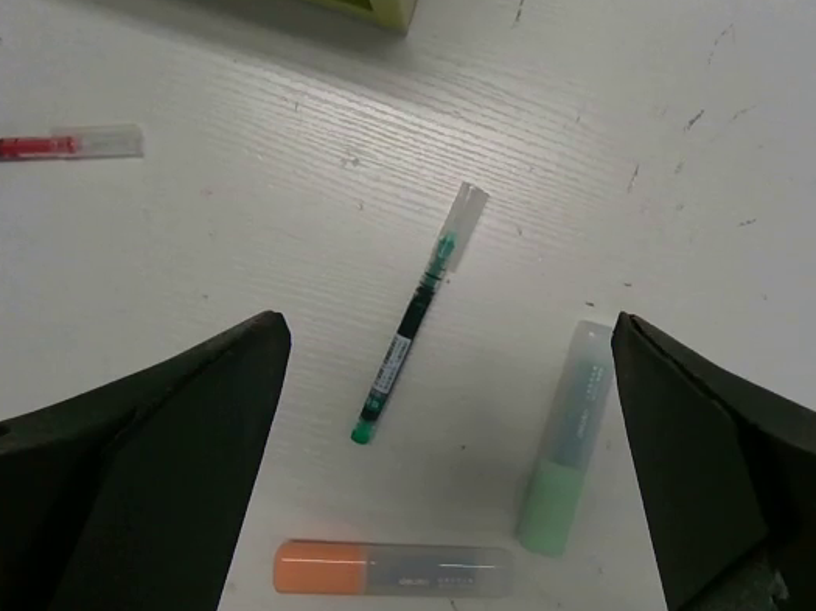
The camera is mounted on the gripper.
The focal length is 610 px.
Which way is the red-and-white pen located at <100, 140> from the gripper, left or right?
Left
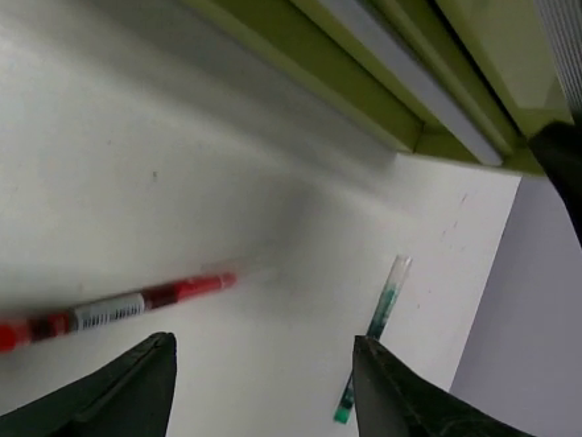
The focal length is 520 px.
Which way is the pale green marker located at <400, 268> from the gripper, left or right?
Right
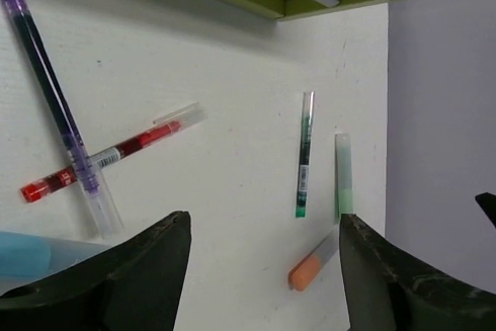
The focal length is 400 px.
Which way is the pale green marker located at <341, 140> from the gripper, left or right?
Right
